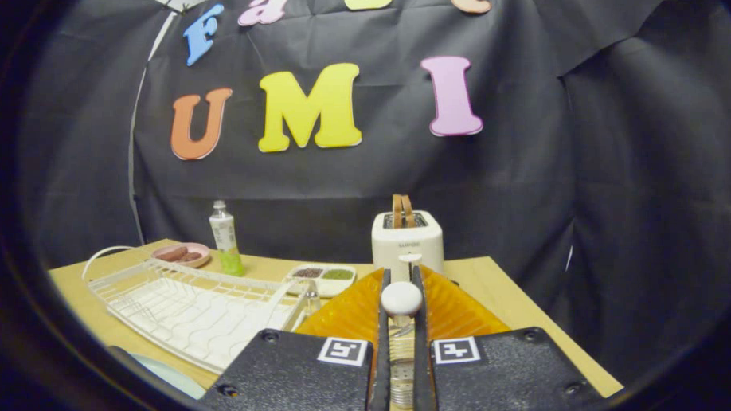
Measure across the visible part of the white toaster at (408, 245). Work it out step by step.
True span ≈ 11.3 cm
Endpoints: (371, 248), (442, 243)
Span in pixels = sqrt((442 - 371)^2 + (248 - 243)^2) = 71 px
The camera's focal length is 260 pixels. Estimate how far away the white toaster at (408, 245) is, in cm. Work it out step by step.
Distance = focal length * true span / span in pixels = 260 * 11.3 / 71 = 41.4 cm
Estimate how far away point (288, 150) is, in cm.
73.6
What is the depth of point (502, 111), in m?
0.776
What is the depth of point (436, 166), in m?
0.761
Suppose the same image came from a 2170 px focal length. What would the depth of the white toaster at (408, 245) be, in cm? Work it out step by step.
Distance = focal length * true span / span in pixels = 2170 * 11.3 / 71 = 345.4 cm
